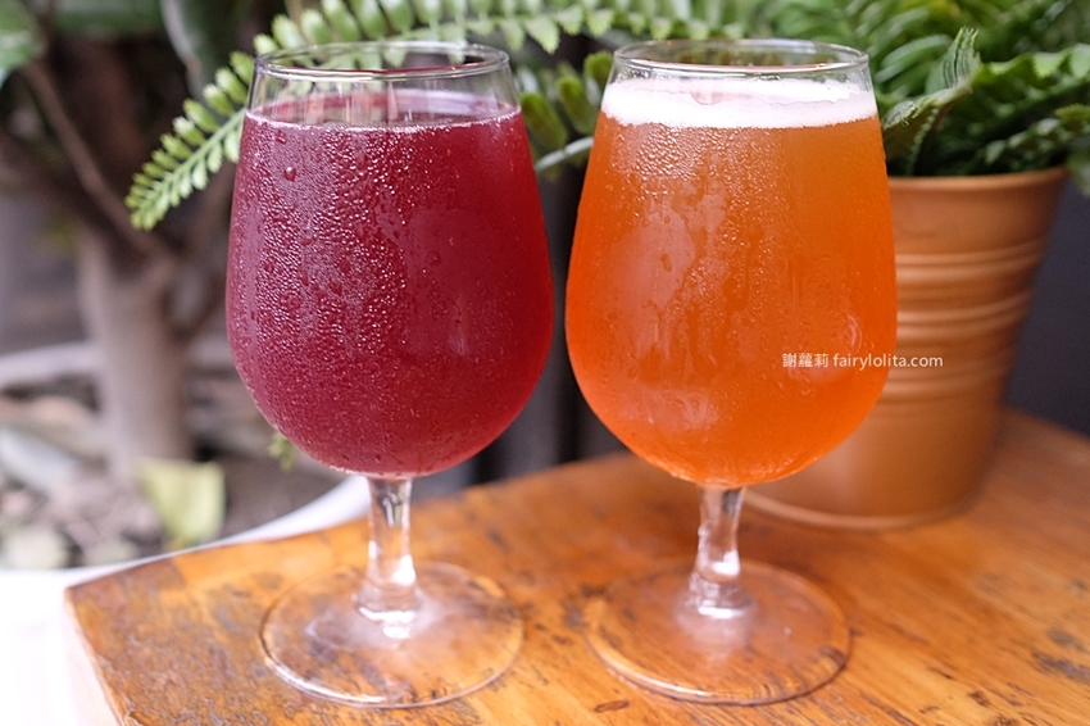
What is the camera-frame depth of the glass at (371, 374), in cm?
29.4
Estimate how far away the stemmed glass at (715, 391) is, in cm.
29.4
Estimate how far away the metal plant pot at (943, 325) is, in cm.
40.3
